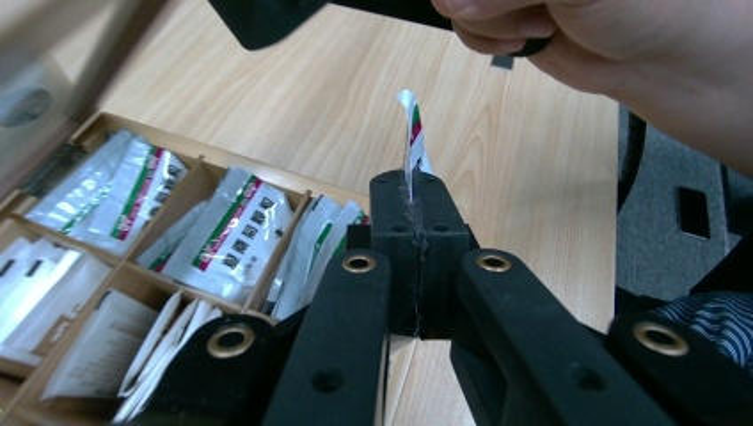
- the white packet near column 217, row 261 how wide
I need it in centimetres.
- 4.1 centimetres
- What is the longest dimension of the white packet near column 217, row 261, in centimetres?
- 6.5 centimetres
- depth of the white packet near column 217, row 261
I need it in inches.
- 7.7 inches
